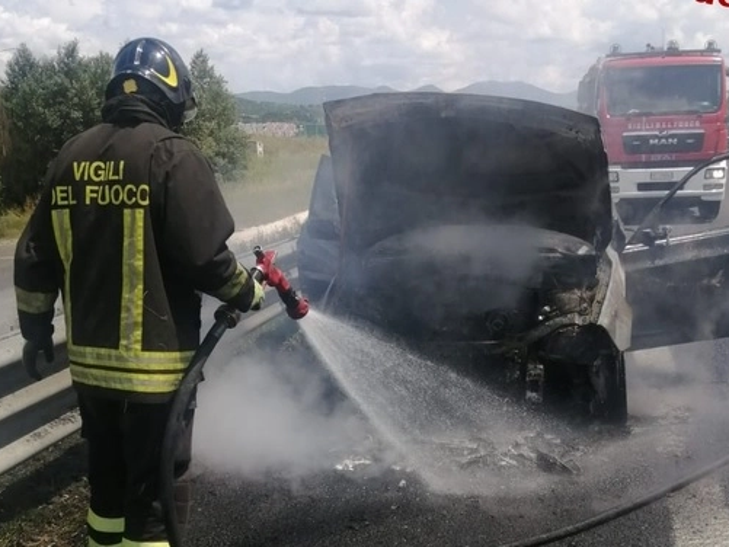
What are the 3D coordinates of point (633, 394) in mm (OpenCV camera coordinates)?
(1678, 758, 5782)

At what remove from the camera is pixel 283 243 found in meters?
8.90

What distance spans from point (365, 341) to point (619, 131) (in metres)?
11.1

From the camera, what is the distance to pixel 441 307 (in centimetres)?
515

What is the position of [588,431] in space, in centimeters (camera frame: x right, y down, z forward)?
(120, 85, 499)

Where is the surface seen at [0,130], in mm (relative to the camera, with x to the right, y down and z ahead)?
(-7376, -2910, 19434)

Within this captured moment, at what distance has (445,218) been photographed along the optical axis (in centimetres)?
564

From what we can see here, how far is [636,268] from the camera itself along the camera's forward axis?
575 cm

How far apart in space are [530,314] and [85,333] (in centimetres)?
266

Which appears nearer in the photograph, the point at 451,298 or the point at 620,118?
the point at 451,298

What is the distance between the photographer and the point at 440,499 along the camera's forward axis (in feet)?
13.7

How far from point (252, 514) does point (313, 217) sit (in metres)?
3.91

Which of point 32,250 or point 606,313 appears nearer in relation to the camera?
point 32,250

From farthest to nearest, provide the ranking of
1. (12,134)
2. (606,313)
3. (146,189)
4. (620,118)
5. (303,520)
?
(12,134), (620,118), (606,313), (303,520), (146,189)

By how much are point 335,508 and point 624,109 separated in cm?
1239

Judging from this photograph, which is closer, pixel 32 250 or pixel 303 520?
pixel 32 250

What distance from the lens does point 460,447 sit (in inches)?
189

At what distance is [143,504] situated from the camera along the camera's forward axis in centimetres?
318

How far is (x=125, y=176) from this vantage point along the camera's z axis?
2.99 metres

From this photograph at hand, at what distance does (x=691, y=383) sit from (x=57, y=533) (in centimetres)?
401

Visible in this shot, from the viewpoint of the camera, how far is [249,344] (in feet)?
22.6

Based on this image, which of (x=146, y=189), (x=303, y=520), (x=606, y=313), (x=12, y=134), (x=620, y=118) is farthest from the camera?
(x=12, y=134)

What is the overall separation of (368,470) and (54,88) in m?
16.4
